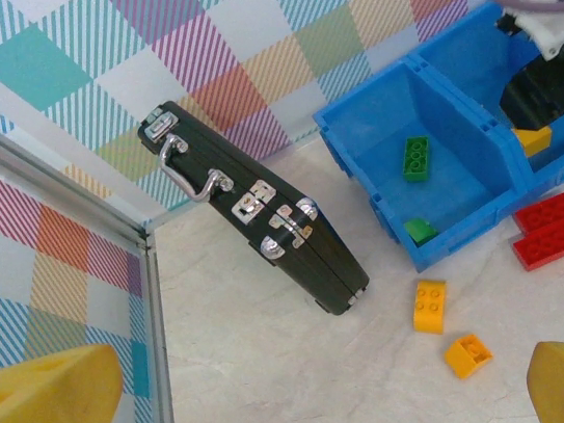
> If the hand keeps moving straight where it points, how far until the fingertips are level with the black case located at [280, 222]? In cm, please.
roughly 24.6 cm
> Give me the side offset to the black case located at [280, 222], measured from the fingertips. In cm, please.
left 3.4 cm
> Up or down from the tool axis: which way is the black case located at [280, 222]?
down
